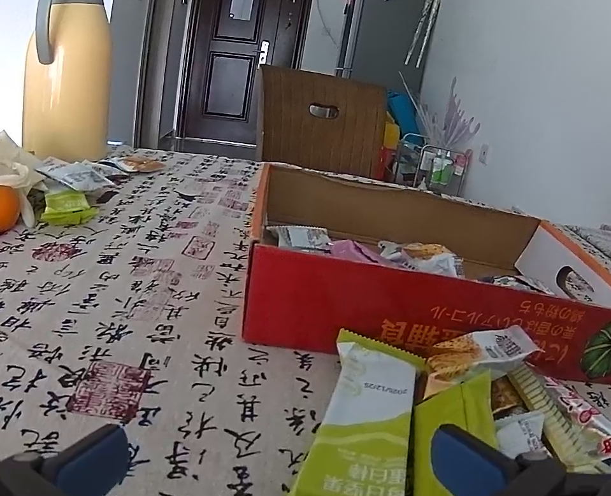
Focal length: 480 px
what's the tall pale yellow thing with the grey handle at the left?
It's a jug, probably a thermos flask.
Which one is deeper in the image, the green wrappers @ x=368, y=455 or the spot at pixel x=377, y=21?
the spot at pixel x=377, y=21
farther from camera: the spot at pixel x=100, y=395 or the tablecloth @ x=30, y=334?
the tablecloth @ x=30, y=334
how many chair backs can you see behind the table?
Just one chair back is visible.
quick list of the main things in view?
Box, snack packets, tablecloth, jug, chair, door
Depth estimate for the spot at pixel x=338, y=91, please. Answer in cm.
134.1 cm
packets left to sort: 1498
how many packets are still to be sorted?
1498 packets
